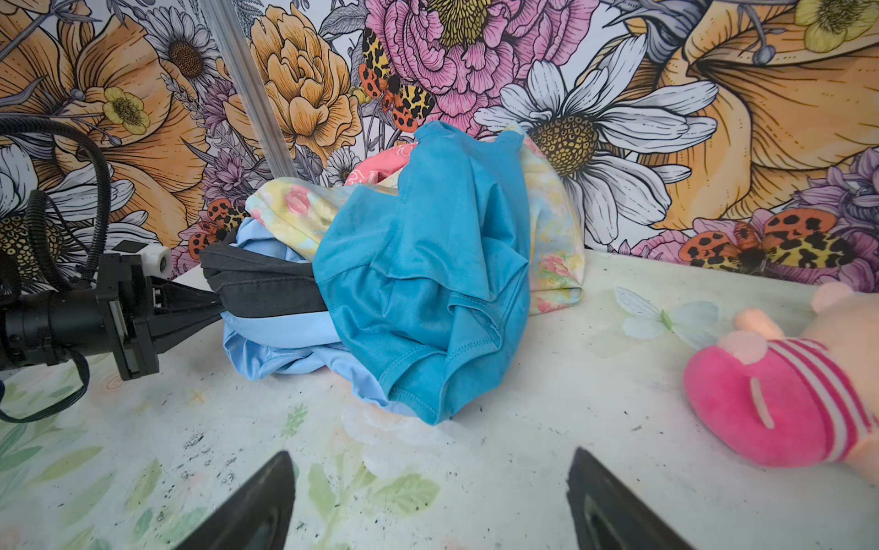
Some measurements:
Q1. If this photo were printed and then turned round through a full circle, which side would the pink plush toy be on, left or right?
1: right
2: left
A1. 1

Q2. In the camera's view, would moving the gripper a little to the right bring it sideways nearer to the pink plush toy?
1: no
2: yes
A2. 2

